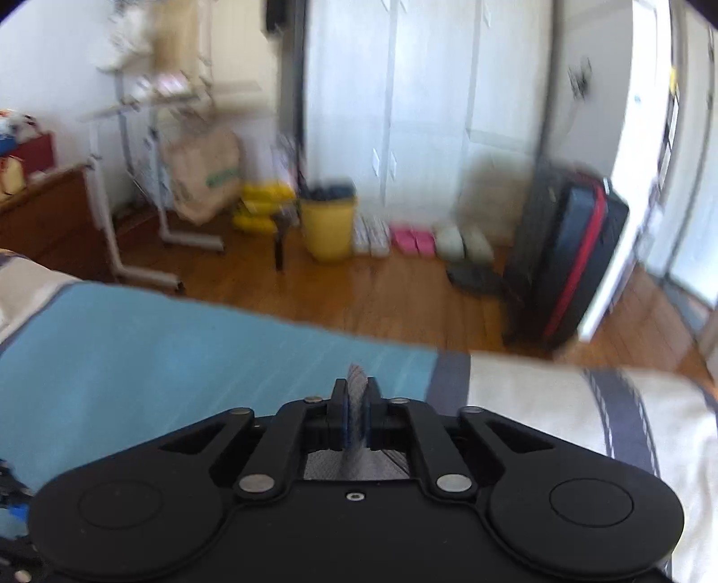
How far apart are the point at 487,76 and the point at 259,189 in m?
1.14

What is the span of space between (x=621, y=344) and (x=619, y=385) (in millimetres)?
1086

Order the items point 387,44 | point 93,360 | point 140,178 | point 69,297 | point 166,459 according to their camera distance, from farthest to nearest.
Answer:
point 140,178, point 387,44, point 69,297, point 93,360, point 166,459

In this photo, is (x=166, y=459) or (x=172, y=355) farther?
(x=172, y=355)

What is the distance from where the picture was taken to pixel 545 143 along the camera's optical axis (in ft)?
3.68

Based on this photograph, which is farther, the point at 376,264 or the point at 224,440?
the point at 376,264

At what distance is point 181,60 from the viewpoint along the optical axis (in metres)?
1.18

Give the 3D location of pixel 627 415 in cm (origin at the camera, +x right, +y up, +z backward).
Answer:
(24.9, -9.6, -21.7)

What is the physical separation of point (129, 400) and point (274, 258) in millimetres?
1074

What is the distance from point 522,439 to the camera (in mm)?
73

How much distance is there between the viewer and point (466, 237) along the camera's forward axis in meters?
1.35

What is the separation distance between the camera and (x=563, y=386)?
0.25 metres

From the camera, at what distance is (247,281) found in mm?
1139

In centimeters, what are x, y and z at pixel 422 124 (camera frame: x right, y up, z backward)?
(29.8, 80.4, -126.3)

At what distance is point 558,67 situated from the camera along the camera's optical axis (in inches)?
35.23

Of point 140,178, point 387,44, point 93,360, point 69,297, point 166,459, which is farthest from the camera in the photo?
point 140,178

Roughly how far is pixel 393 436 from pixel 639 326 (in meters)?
1.62

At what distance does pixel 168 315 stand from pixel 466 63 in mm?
1444

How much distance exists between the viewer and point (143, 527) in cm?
3.9

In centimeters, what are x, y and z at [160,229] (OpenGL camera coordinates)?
(-90.2, 38.0, -134.4)

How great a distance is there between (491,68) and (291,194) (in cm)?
105.1

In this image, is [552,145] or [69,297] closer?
[69,297]

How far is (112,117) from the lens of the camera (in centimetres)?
111.1
